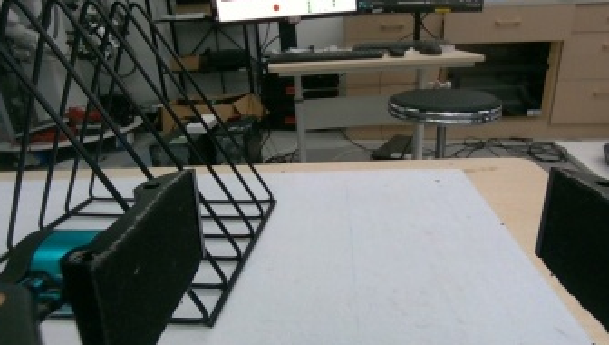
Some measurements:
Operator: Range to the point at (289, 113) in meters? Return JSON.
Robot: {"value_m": 3.05}
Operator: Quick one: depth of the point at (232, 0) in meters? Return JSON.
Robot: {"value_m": 1.67}
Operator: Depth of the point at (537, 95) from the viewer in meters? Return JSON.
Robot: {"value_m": 2.50}
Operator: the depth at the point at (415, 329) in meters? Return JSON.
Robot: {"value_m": 0.21}
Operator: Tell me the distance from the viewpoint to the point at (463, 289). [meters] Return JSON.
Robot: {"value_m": 0.24}
